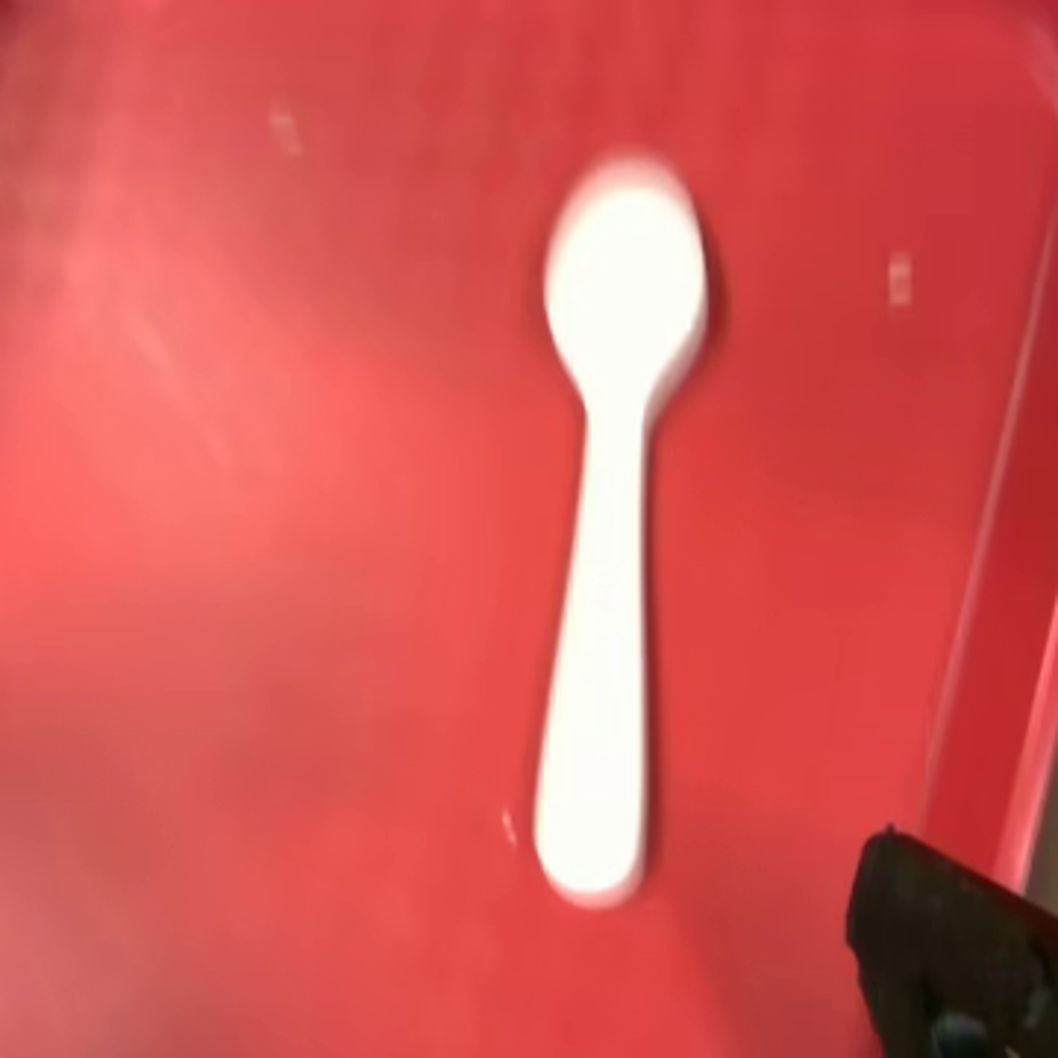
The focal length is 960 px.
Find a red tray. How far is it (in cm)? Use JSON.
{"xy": [148, 530], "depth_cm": 24.3}
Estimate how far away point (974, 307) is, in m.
0.20
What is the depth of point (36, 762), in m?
0.25
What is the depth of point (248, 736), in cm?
23.2
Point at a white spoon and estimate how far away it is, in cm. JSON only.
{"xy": [615, 559], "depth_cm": 20.7}
